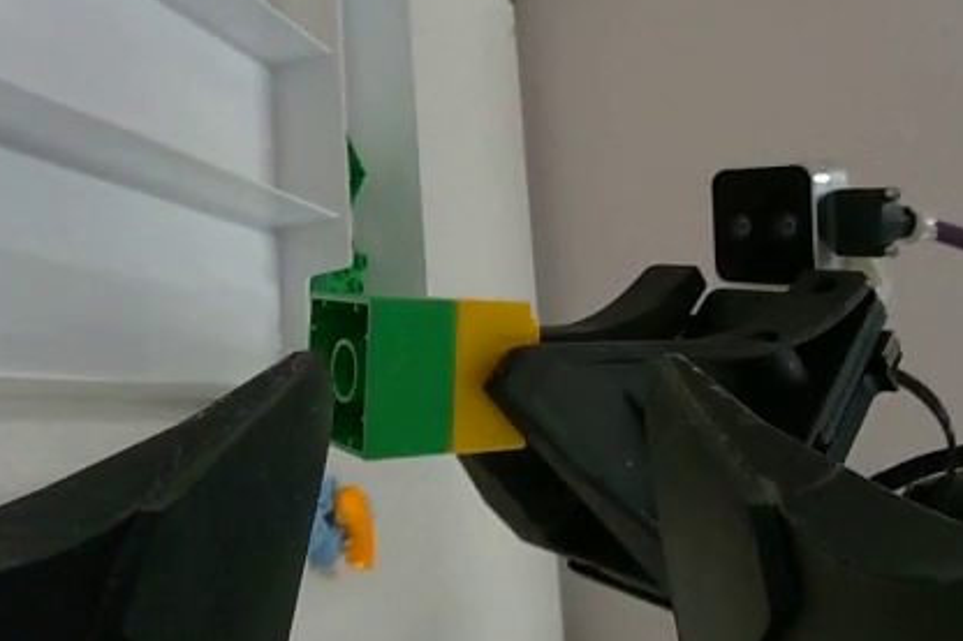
- How far must the jaws travel forward to reach the level of the green studded plastic brick at (387, 350) in m?
- 0.016 m.
- Need the left-right offset of the green studded plastic brick at (387, 350) wrt the fingertips. Answer in m.
- 0.022 m to the left.
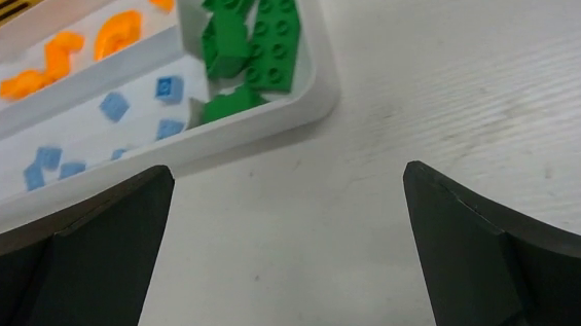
- How far must the jaws travel forward to reach the level of the light-blue block at (115, 104) in m?
- 0.125 m.
- Need the left-right offset of the light-blue block at (115, 104) wrt the fingertips. Answer in m.
- 0.134 m to the left.
